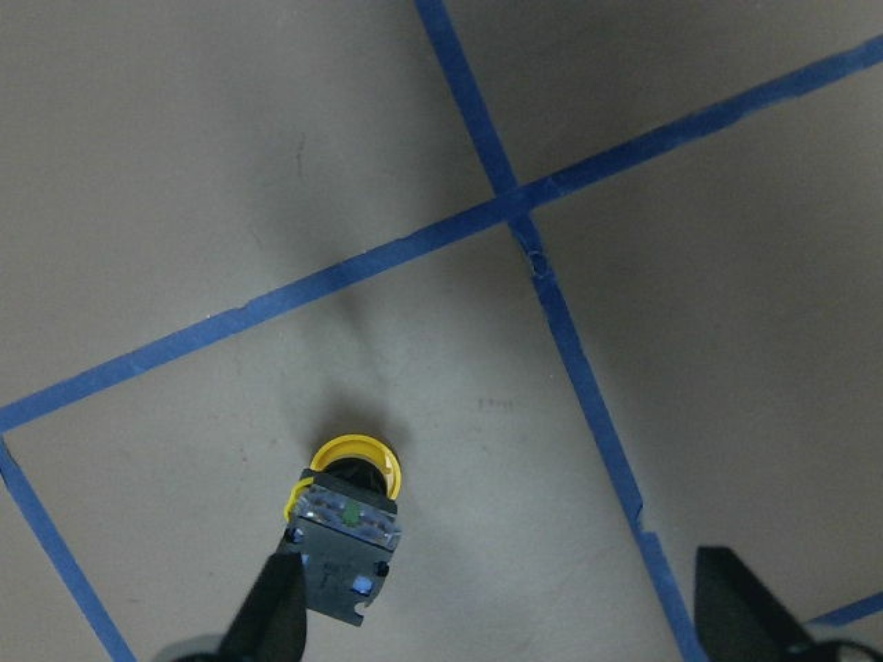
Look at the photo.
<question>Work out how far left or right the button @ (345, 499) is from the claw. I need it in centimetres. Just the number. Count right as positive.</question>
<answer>-4.7</answer>
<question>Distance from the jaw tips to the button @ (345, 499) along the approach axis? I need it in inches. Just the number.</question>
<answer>2.3</answer>
